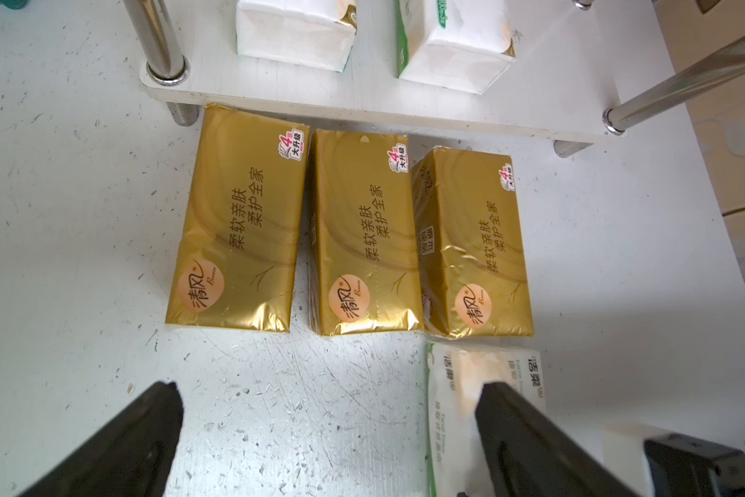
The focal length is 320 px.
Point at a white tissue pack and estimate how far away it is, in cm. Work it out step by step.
Position in the image: (296, 14)
Opposite edges: (237, 4), (355, 4)
Apparent size = 355 - 237 = 118 px
True size: about 8.5 cm
Depth = focal length * true size / apparent size = 320 * 8.5 / 118 = 23.1 cm
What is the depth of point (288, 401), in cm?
27.1
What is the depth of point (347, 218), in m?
0.245
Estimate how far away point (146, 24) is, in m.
0.199
